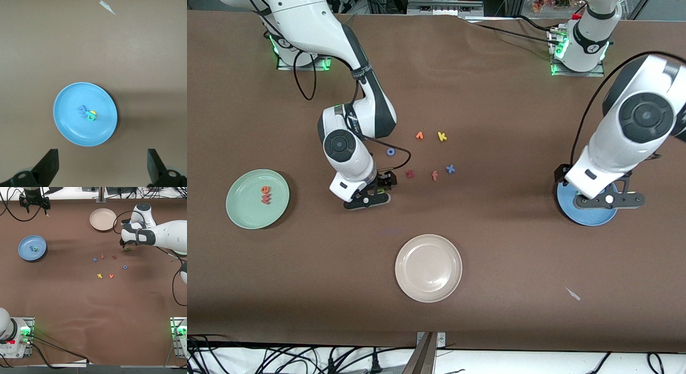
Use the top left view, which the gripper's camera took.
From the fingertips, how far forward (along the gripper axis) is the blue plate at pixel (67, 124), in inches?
12.0in.
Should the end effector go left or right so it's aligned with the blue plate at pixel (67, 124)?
Left, as far as I can tell.
